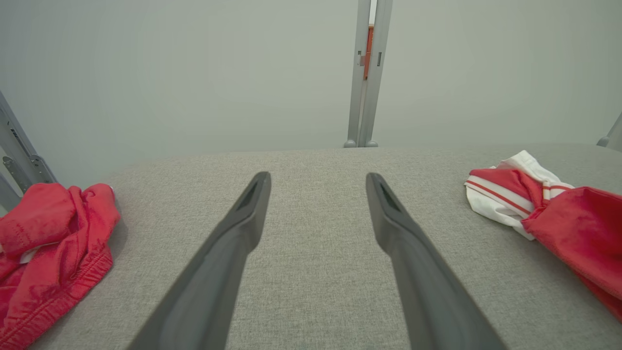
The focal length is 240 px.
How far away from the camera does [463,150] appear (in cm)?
43.4

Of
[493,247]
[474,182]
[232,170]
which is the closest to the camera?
[493,247]

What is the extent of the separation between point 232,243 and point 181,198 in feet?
0.92

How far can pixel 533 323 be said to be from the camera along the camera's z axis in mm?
178

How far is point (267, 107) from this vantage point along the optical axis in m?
0.69

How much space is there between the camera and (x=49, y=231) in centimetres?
19.5

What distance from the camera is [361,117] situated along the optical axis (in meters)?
0.72

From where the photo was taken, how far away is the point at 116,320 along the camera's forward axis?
18.3 cm

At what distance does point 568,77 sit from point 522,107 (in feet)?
0.52

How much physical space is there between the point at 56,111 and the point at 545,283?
1.06 meters

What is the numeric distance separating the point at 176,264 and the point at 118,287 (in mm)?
50

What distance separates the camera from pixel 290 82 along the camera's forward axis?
25.71 inches

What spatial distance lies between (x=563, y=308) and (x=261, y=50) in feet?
2.24

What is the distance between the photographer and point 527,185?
24.3 cm

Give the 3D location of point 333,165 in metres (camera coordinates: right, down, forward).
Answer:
(0.037, -0.003, 0.381)

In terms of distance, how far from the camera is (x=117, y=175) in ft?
1.24

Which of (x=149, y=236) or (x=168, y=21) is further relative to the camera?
(x=168, y=21)

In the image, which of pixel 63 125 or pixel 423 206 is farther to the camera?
pixel 63 125

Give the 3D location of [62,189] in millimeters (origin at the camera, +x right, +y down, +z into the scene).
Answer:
(-282, 26, 258)

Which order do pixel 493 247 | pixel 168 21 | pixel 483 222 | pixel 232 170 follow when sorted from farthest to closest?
pixel 168 21 > pixel 232 170 > pixel 483 222 > pixel 493 247

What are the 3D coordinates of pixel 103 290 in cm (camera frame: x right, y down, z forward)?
(-18.5, 11.1, 20.3)

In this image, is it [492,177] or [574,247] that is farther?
[492,177]

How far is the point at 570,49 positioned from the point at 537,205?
762 mm
